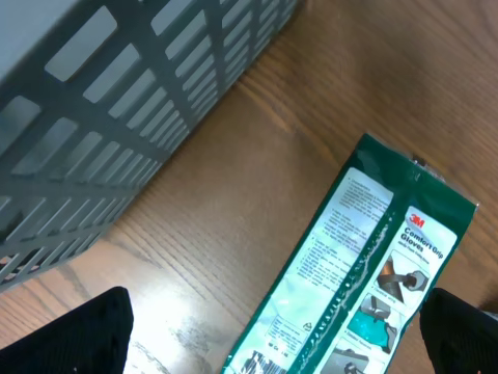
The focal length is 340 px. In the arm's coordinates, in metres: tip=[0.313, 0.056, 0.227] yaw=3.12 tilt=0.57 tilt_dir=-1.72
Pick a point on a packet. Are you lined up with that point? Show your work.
Packet: pixel (381, 238)
Going straight down, the gripper lands at: (253, 249)
Error right in the picture ≈ 0.123 m
Error up in the picture ≈ 0.011 m
Picture right, in the arm's axes = (cos(yaw), sin(yaw)) = (cos(3.12), sin(3.12)) = (-1.000, 0.022)
Picture up, in the arm's axes = (-sin(yaw), cos(yaw)) = (-0.022, -1.000)
Move = error right · picture right + error up · picture up = 0.123 · (-1.000, 0.022) + 0.011 · (-0.022, -1.000) = (-0.123, -0.008) m
New position = tip + move = (0.313, 0.056) + (-0.123, -0.008) = (0.190, 0.048) m
Length of the move = √((-0.123)² + (-0.008)²) = 0.123 m
Lined up (within 0.02 m)? 0.123 ≥ 0.02, so no
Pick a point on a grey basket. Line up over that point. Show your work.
Grey basket: pixel (60, 136)
Going straight down, the gripper lands at: (253, 249)
Error right in the picture ≈ -0.078 m
Error up in the picture ≈ 0.055 m
Picture right, in the arm's axes = (cos(yaw), sin(yaw)) = (cos(3.12), sin(3.12)) = (-1.000, 0.022)
Picture up, in the arm's axes = (-sin(yaw), cos(yaw)) = (-0.022, -1.000)
Move = error right · picture right + error up · picture up = -0.078 · (-1.000, 0.022) + 0.055 · (-0.022, -1.000) = (0.077, -0.057) m
New position = tip + move = (0.313, 0.056) + (0.077, -0.057) = (0.390, -0.001) m
Length of the move = √(0.077² + (-0.057)²) = 0.096 m
Lined up to begin with (within 0.02 m)? 0.096 ≥ 0.02, so no
